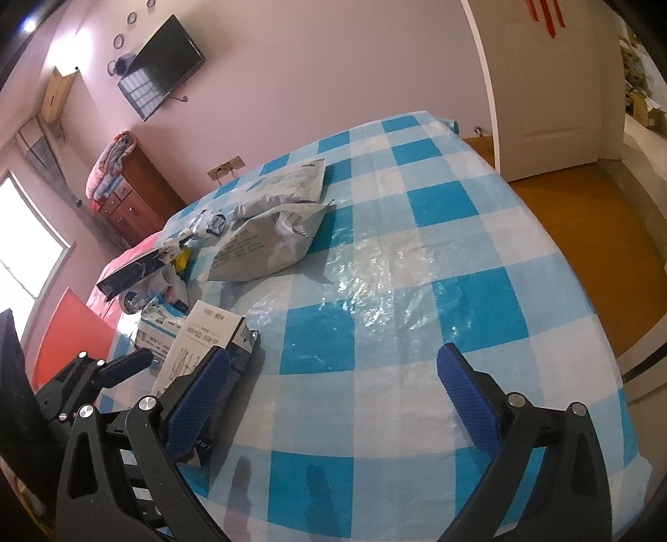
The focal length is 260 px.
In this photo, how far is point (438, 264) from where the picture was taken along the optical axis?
178 mm

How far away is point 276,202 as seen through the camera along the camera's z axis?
29.8cm

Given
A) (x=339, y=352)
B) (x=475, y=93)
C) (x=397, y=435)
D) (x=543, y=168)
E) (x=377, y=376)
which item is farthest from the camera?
(x=475, y=93)

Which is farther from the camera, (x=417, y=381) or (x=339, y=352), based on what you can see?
(x=339, y=352)

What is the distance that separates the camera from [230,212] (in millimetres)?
371

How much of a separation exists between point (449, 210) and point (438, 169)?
2.84 inches

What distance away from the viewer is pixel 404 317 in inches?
6.47

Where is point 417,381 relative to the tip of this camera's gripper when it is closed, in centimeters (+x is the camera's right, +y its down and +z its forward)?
(4.7, 2.5, 0.7)

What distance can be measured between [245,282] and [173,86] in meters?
1.637

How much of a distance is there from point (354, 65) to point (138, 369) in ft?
4.586

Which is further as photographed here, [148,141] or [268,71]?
[148,141]

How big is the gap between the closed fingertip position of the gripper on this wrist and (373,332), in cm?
4.5

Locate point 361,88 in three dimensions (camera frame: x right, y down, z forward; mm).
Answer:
(130, -959, 1058)

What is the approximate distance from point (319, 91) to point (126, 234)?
2295mm

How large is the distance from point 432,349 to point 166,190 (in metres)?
2.343

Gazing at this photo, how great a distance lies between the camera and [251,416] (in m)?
0.159

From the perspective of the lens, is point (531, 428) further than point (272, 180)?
No

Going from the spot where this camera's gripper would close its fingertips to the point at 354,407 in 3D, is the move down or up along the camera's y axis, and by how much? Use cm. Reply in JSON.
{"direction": "down", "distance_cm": 4.3}

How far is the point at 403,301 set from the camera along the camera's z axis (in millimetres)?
172

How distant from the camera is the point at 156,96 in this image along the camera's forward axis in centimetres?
103.4

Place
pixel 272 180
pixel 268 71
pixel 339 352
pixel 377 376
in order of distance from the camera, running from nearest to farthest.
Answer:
pixel 377 376 → pixel 339 352 → pixel 272 180 → pixel 268 71

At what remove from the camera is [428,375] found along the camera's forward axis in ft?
0.445

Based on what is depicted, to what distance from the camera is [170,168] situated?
164.0cm

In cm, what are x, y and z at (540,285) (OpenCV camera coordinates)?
(13.9, 0.6, 13.3)

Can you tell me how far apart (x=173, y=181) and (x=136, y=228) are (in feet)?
2.083

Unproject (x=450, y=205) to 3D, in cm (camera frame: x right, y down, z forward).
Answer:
(10.3, -6.3, 20.7)

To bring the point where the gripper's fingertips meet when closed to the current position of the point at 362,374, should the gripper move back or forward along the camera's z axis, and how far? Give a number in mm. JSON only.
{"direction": "forward", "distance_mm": 23}
